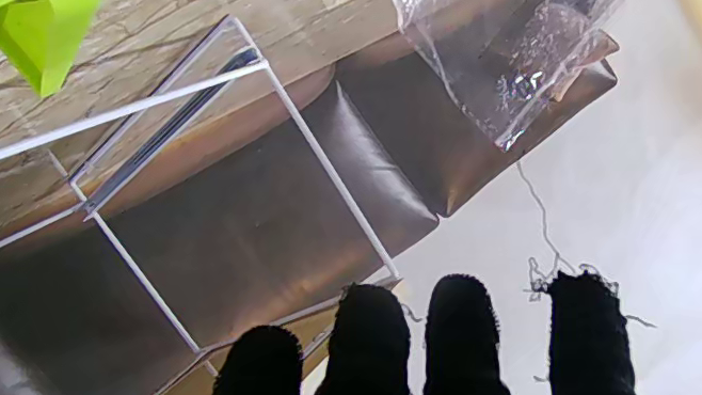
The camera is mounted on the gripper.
please estimate depth for the surface at (200, 54)
Report lengths in m.
0.359 m
For this image, is the camera closer to the surface at (442, 185) or not, when compared with the surface at (184, 77)?
No
Depth estimate for the surface at (184, 351), please. Report lengths in m.
0.549 m
What distance is there between the surface at (187, 57) and the surface at (184, 351)? Report lengths in m.
0.296 m
What's the as-the-crow-flies distance from the surface at (200, 54) to the surface at (182, 79)? Report lengths in m.
0.023 m
Estimate the distance between the camera and the surface at (182, 79). Report lengths in m.
0.374 m
Compare the depth of the surface at (18, 259) and the surface at (187, 57); which is closer to the camera?
The surface at (187, 57)
